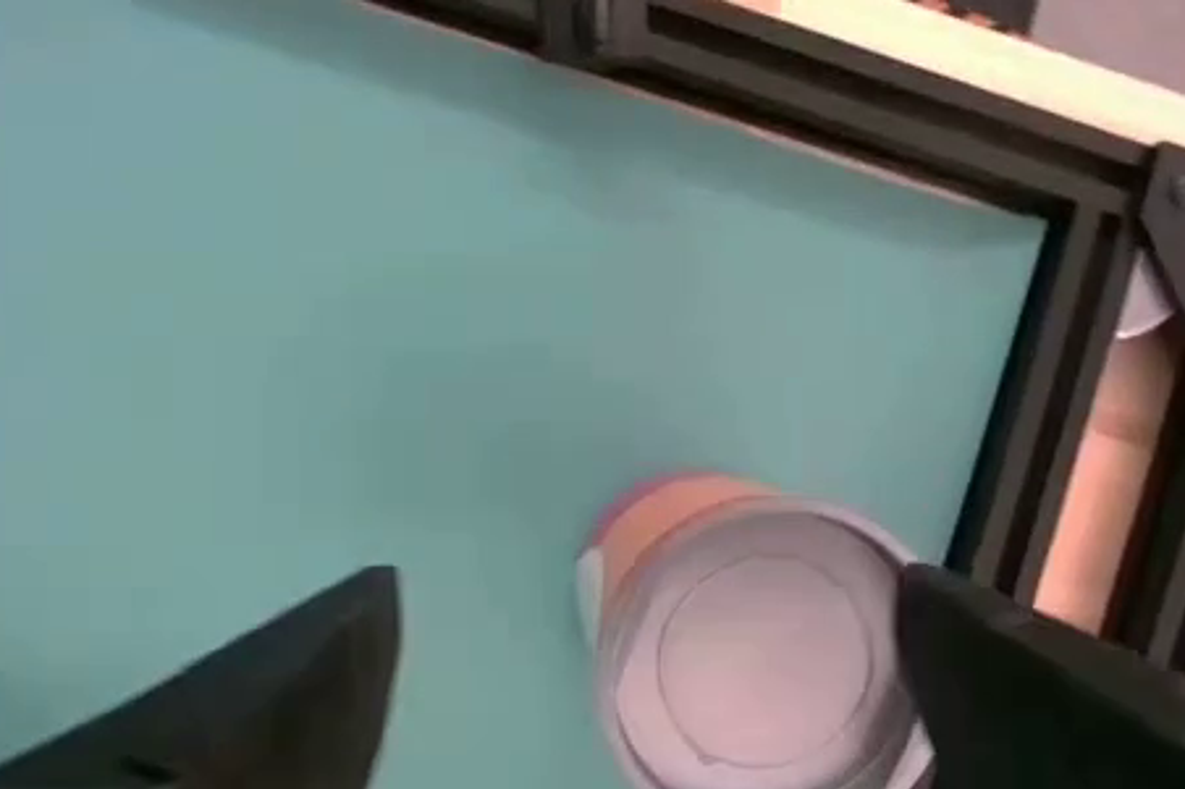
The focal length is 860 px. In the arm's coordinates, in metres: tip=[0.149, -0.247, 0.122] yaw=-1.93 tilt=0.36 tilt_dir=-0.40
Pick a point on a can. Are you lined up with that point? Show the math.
Can: pixel (735, 575)
Going straight down, the gripper lands at: (642, 571)
Offset right in the image ≈ 0.017 m
Offset up in the image ≈ -0.001 m
Image right, in the arm's axes = (cos(yaw), sin(yaw)) = (cos(-1.93), sin(-1.93)) = (-0.352, -0.936)
Image up, in the arm's axes = (-sin(yaw), cos(yaw)) = (0.936, -0.352)
Move = offset right × image right + offset up × image up = 0.017 × (-0.352, -0.936) + (-0.001) × (0.936, -0.352) = (-0.007, -0.016) m
New position = tip + move = (0.149, -0.247) + (-0.007, -0.016) = (0.142, -0.263) m
Length of the move = √((-0.007)² + (-0.016)²) = 0.017 m
Lined up (within 0.02 m)? 0.017 < 0.02, so yes
